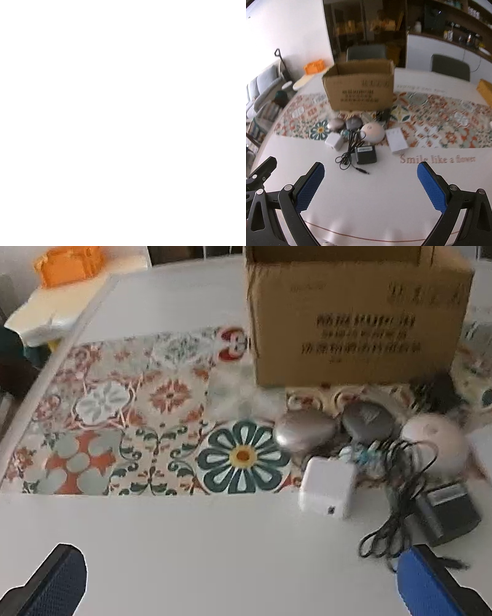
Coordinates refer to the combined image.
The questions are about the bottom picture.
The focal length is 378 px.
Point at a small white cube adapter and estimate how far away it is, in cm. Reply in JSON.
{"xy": [329, 487], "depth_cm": 30.2}
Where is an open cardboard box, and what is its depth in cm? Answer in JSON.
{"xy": [357, 305], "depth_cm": 33.2}
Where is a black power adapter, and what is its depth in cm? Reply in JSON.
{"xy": [446, 513], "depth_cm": 26.9}
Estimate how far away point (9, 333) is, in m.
0.533
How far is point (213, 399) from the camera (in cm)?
43.3
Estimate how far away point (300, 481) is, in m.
0.343
